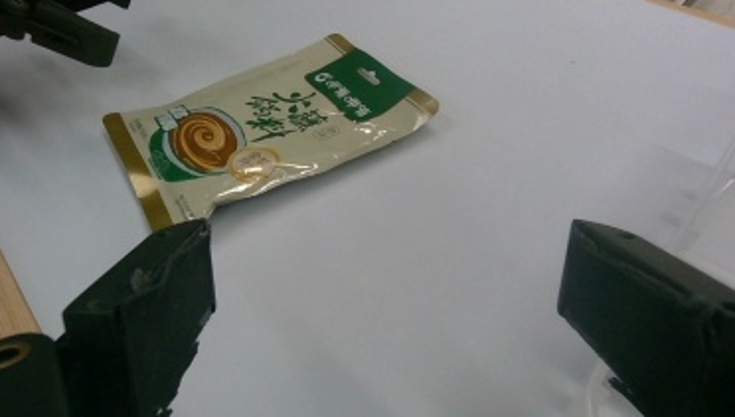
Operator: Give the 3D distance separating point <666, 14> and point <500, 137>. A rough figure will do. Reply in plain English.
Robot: Roughly 0.23 m.
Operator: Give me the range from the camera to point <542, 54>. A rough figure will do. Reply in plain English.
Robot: 0.34 m.
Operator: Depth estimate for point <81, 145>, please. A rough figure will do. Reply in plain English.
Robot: Estimated at 0.27 m.
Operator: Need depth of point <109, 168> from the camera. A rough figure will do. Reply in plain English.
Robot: It's 0.26 m away.
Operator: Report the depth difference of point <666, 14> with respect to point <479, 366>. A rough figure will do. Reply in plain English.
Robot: It's 0.18 m farther away.
